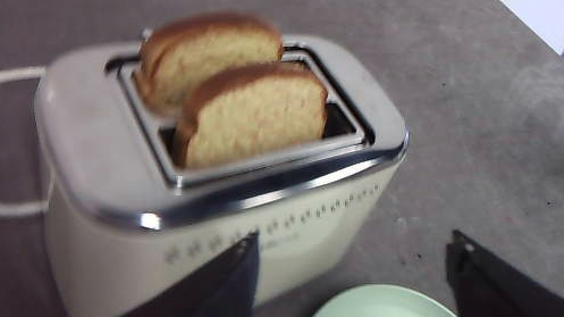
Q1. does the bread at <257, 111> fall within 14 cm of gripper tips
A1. no

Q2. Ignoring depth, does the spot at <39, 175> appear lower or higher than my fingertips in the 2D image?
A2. higher

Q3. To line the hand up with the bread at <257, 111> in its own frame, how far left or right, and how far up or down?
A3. left 6.5 cm, then down 2.7 cm

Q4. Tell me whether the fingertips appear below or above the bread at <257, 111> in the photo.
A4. below

